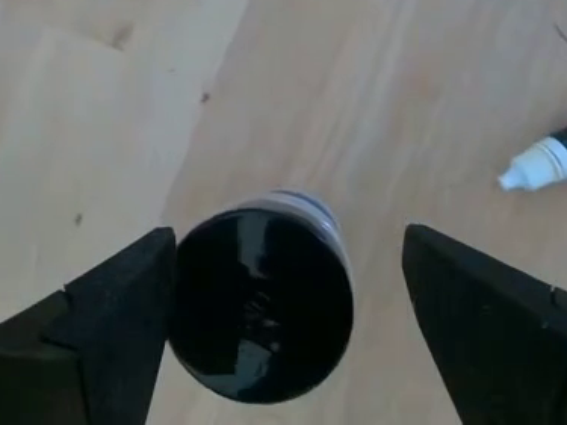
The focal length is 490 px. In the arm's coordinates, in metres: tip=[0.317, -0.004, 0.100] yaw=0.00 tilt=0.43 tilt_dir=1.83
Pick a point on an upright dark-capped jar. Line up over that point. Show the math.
Upright dark-capped jar: pixel (260, 292)
Where the gripper would land: (287, 240)
Gap right in the picture: about -0.007 m
Gap up in the picture: about -0.012 m
Picture right, in the arm's axes = (cos(yaw), sin(yaw)) = (cos(0.00), sin(0.00)) = (1.000, 0.000)
Picture up, in the arm's axes = (-sin(yaw), cos(yaw)) = (0.000, 1.000)
Move = gap right * picture right + gap up * picture up = -0.007 * (1.000, 0.000) + (-0.012) * (0.000, 1.000) = (-0.007, -0.012) m
New position = tip + move = (0.317, -0.004) + (-0.007, -0.012) = (0.310, -0.016) m
Distance to move = sqrt((-0.007)^2 + (-0.012)^2) = 0.014 m
Lined up to begin with (within 0.02 m)? 0.014 < 0.02, so yes
